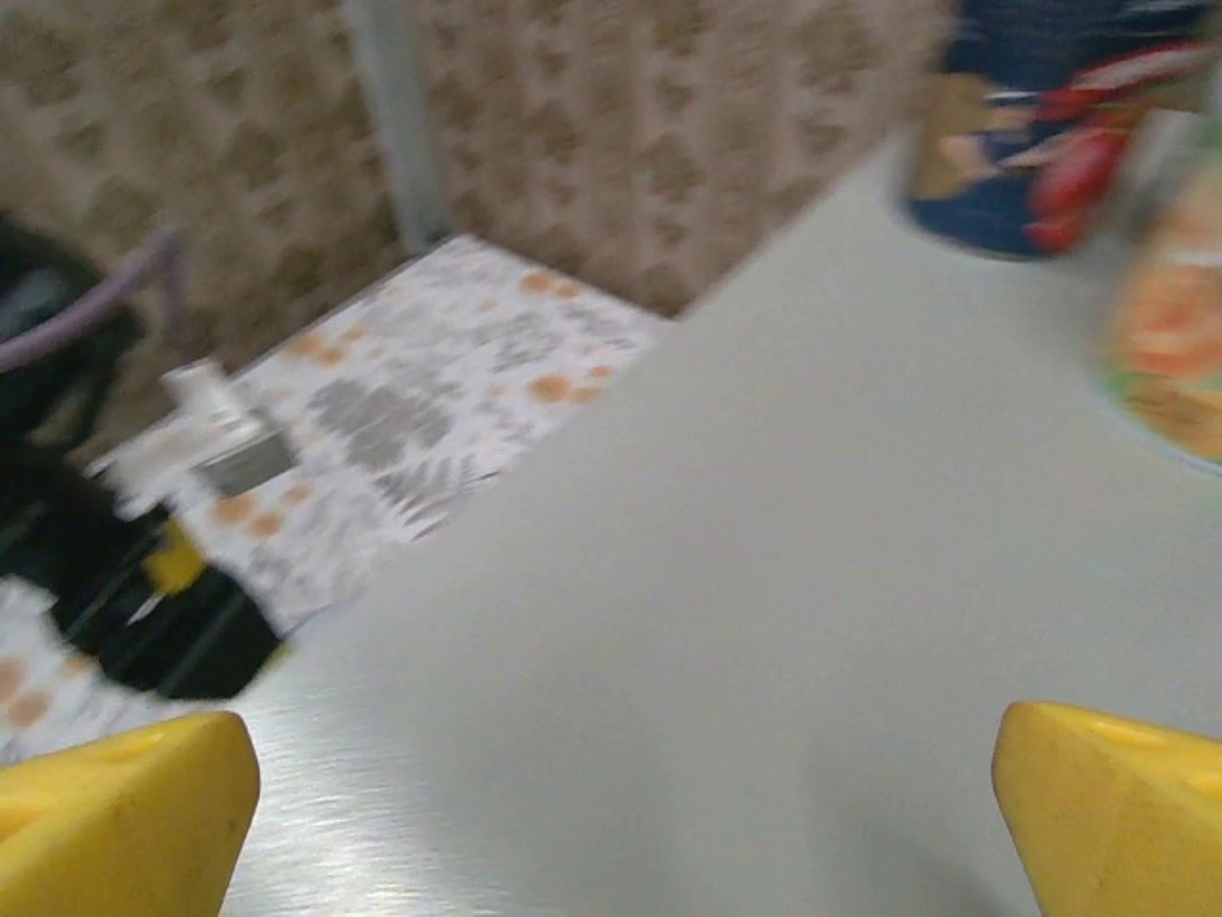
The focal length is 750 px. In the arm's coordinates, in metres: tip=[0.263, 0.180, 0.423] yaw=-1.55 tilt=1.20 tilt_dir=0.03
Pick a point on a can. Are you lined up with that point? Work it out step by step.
Can: at (1045, 81)
Going straight down, the gripper lands at: (633, 877)
Error right in the image ~ 0.131 m
Error up in the image ~ 0.194 m
Image right, in the arm's axes = (cos(yaw), sin(yaw)) = (cos(-1.55), sin(-1.55)) = (0.021, -1.000)
Image up, in the arm's axes = (-sin(yaw), cos(yaw)) = (1.000, 0.021)
Move = error right * image right + error up * image up = 0.131 * (0.021, -1.000) + 0.194 * (1.000, 0.021) = (0.197, -0.127) m
Target = tip + move = (0.263, 0.180) + (0.197, -0.127) = (0.460, 0.053) m
Length of the move = sqrt(0.197**2 + (-0.127)**2) = 0.234 m
Lined up (within 0.02 m)? 0.234 >= 0.02, so no
